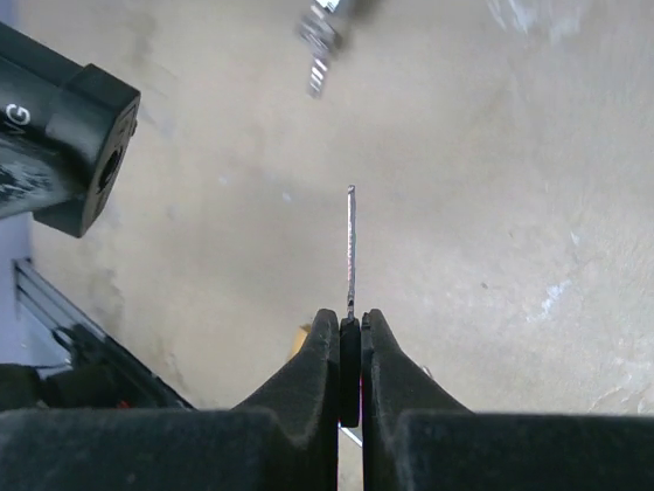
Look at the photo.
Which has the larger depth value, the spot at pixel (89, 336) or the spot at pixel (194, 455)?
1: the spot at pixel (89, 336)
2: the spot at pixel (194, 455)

1: the spot at pixel (89, 336)

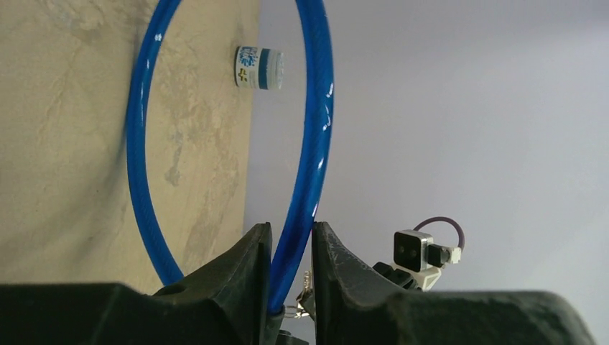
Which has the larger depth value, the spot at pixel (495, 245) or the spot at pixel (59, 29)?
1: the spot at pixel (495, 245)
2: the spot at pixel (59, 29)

1: the spot at pixel (495, 245)

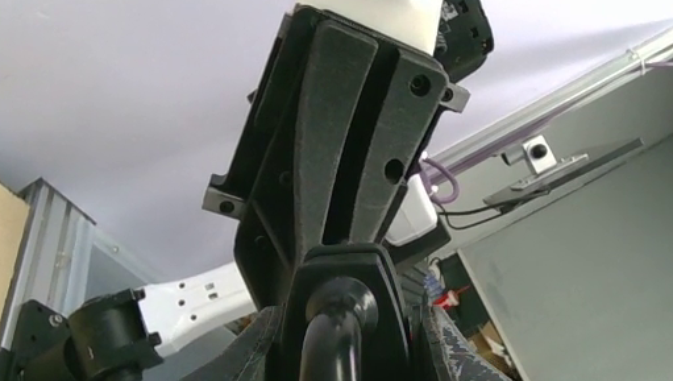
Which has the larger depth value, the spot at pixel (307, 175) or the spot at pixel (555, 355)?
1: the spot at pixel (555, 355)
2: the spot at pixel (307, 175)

1: the spot at pixel (555, 355)

